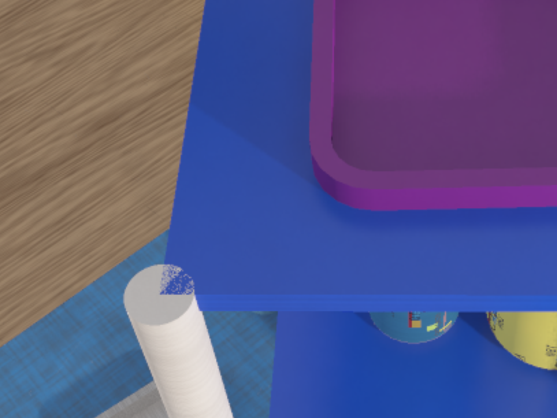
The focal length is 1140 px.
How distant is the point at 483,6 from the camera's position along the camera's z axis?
1.353 feet

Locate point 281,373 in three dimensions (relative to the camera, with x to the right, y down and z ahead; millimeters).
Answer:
(2, 91, 641)

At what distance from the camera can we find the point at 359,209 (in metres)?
0.370

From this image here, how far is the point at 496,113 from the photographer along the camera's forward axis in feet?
1.257

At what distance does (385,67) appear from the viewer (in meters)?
0.399

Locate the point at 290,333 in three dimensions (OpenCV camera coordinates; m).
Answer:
(0.007, 0.071, 0.655)

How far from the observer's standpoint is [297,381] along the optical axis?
25.08 inches

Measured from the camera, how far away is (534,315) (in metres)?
0.580

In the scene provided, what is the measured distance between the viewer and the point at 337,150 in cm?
38.0

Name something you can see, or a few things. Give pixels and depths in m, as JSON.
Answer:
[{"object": "tray", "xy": [478, 74], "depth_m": 0.394}]

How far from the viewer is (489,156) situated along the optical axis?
0.373 meters
